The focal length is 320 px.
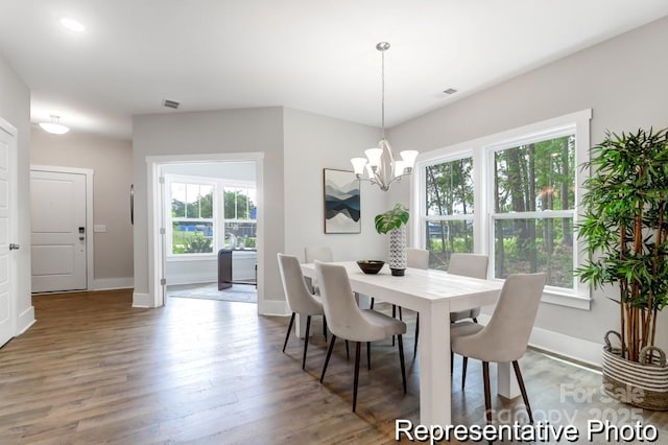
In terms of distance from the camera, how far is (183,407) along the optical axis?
1.96m

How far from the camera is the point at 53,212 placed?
5.30 meters

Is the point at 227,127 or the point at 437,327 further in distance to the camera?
the point at 227,127

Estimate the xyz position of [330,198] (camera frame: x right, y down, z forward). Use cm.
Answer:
(-5, -33, 446)

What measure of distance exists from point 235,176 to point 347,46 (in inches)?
186

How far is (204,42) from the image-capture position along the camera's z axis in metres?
2.65

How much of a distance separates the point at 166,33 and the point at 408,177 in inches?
130

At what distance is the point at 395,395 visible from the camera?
2.11m

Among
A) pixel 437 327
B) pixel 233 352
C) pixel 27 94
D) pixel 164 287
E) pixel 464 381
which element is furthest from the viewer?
pixel 164 287

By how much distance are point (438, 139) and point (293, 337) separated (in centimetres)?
297

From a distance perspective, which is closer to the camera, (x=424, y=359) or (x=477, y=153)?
(x=424, y=359)

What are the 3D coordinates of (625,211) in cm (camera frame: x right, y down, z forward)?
(185, -7, 202)

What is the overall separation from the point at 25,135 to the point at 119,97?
101 centimetres

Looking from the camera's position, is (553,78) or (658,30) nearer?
(658,30)

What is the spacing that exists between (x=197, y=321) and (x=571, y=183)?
4.15m

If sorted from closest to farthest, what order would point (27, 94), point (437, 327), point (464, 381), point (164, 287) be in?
point (437, 327) → point (464, 381) → point (27, 94) → point (164, 287)

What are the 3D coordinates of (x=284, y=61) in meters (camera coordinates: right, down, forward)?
(-0.46, -1.50, 2.96)

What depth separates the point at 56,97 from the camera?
3855mm

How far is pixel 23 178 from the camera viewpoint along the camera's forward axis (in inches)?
133

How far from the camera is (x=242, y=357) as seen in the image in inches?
107

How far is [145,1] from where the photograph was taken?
2.16 m

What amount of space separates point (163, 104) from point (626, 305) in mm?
4947

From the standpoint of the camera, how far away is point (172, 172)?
6.27 meters
